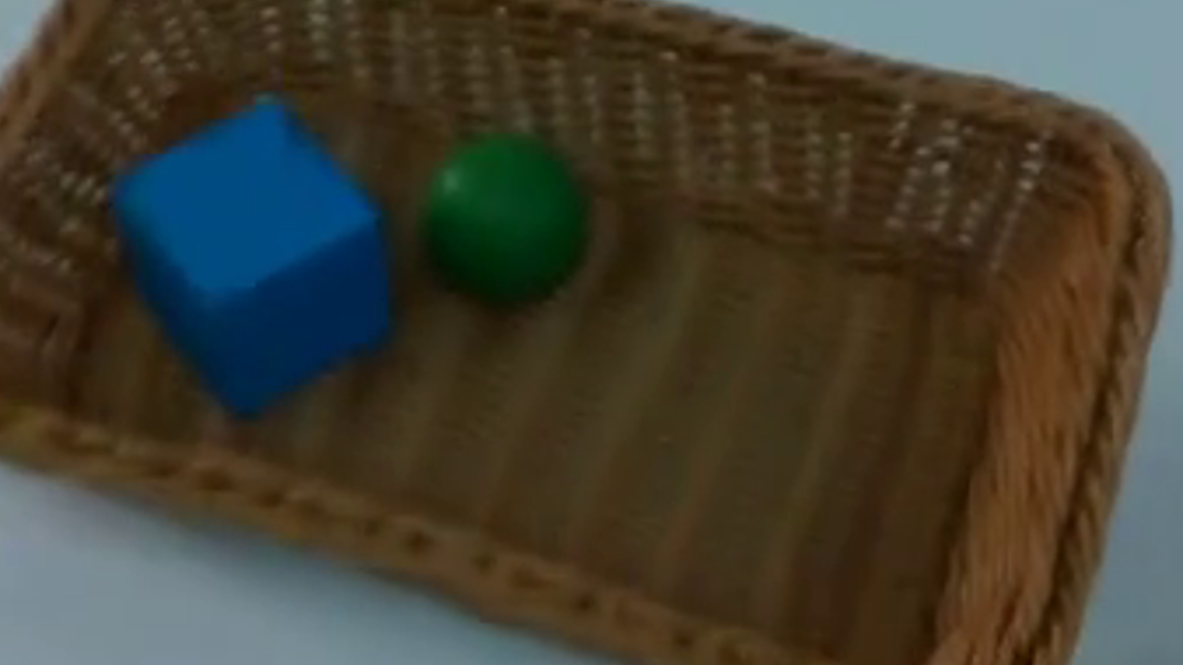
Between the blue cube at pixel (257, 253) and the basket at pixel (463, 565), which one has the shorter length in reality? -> the blue cube
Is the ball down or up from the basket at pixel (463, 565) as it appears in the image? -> up
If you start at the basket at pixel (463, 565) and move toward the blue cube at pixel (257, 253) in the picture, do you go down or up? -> up
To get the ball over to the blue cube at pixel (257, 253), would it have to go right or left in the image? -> left
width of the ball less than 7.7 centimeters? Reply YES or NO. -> YES
